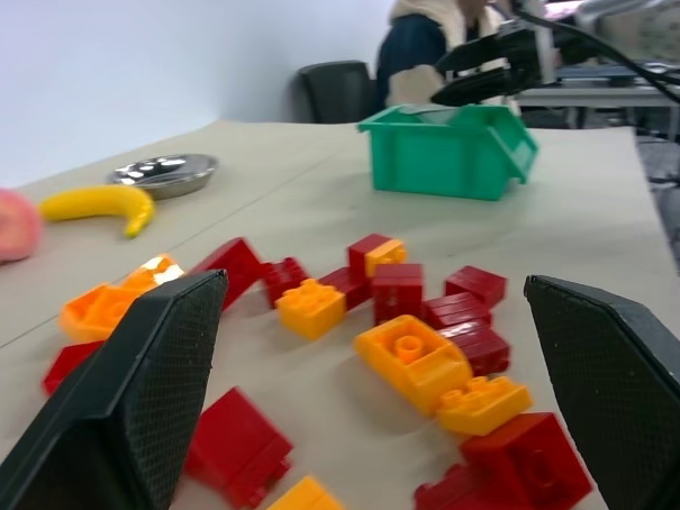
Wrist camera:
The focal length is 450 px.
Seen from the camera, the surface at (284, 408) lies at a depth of 221 millimeters.
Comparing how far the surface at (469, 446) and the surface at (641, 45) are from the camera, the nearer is the surface at (469, 446).
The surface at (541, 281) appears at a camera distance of 98 millimeters.
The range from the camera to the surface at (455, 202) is 466 millimeters.
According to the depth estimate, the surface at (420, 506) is 155 millimeters from the camera.
